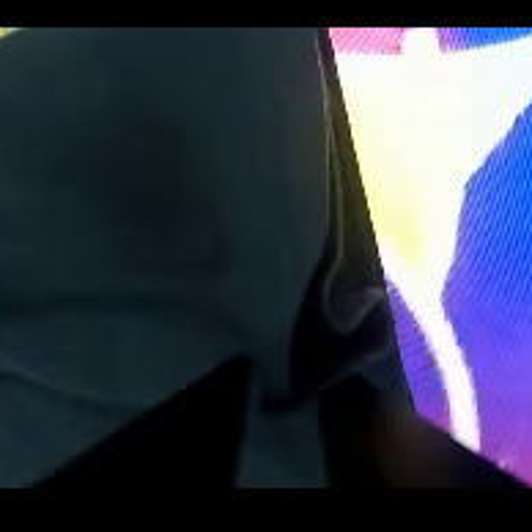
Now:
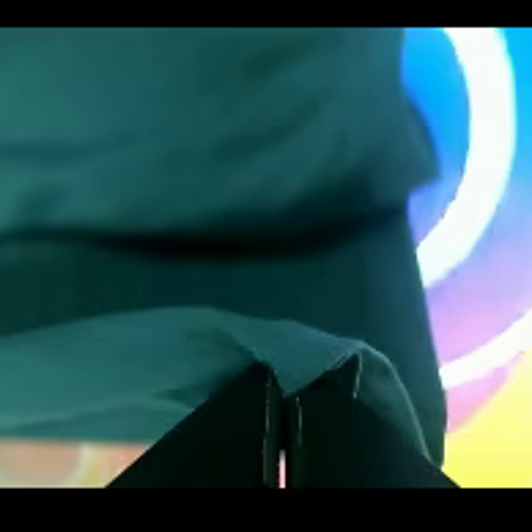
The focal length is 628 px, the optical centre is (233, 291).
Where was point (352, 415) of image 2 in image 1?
on the gripper
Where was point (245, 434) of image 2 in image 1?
on the gripper
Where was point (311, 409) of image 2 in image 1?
on the gripper
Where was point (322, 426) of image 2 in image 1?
on the gripper
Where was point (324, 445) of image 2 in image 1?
on the gripper
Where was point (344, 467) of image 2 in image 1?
on the gripper
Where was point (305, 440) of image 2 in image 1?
on the gripper
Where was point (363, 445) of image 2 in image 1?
on the gripper
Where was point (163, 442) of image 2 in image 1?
on the gripper
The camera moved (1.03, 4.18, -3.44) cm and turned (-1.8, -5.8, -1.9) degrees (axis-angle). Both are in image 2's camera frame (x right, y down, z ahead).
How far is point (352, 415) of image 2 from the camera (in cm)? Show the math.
Match in image 1: it moves with the camera, so can't triangulate
Depth by eye: about 12.2 cm
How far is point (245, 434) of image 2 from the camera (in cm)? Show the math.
Match in image 1: it moves with the camera, so can't triangulate
Depth by eye: about 11.4 cm
